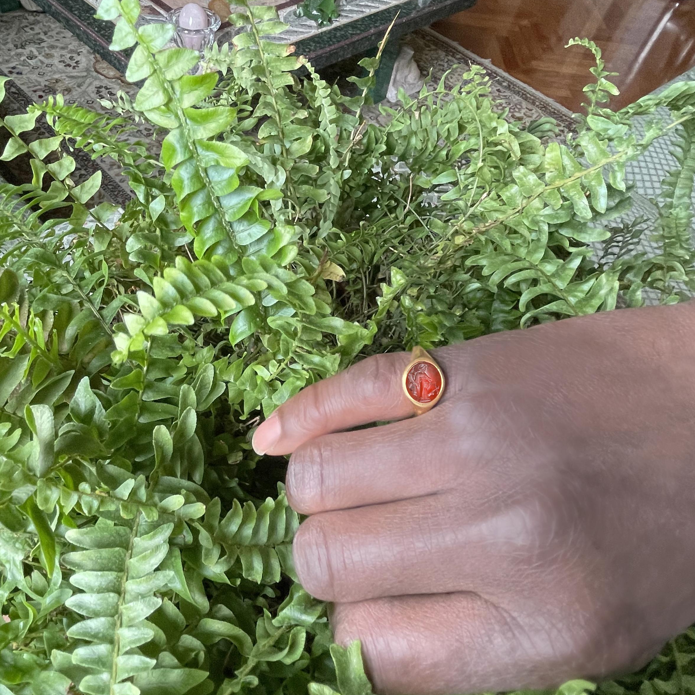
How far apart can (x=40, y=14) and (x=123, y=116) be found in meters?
2.37

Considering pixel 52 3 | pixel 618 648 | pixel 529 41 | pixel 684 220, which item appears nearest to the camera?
pixel 618 648

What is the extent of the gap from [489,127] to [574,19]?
3216 millimetres

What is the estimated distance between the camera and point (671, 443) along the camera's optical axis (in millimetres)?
339

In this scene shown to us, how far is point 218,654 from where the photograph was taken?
1.23 feet

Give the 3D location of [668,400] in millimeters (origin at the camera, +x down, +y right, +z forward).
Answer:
(32, 195, 353)

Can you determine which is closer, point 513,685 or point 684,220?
point 513,685

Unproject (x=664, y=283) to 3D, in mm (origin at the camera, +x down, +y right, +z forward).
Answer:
(-53, 264, 483)

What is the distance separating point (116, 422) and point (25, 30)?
8.52ft

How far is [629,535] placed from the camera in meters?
0.31

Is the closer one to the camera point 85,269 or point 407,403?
point 407,403

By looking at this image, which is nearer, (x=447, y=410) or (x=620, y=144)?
(x=447, y=410)

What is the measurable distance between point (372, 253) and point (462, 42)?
2664mm

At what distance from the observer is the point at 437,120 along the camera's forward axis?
539mm

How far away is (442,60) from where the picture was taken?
8.46 feet

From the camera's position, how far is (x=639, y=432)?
1.11ft

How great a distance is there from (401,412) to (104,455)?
0.63 ft

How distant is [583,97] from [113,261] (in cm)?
265

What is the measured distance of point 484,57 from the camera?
2.68m

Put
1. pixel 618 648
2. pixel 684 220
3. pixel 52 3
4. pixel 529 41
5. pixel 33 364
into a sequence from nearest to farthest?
1. pixel 618 648
2. pixel 33 364
3. pixel 684 220
4. pixel 52 3
5. pixel 529 41

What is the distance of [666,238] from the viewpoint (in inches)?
19.2

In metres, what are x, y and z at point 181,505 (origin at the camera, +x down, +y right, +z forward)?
(0.09, -0.09, 0.33)

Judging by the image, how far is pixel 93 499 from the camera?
32 cm
